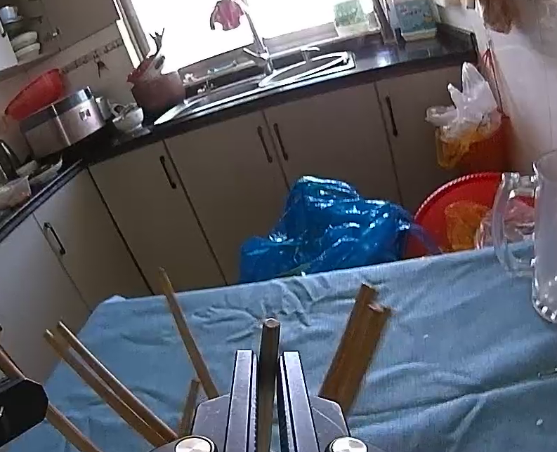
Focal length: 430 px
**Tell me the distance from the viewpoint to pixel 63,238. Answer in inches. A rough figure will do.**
Roughly 53 in.

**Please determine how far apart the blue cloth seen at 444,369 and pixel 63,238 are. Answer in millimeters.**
It's about 1332 mm.

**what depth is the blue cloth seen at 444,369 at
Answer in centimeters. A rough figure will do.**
It's about 36 cm away.

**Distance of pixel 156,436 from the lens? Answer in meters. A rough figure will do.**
Roughly 0.22 m.

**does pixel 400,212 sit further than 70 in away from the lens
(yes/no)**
no

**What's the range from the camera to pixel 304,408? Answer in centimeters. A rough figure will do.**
Roughly 9 cm.

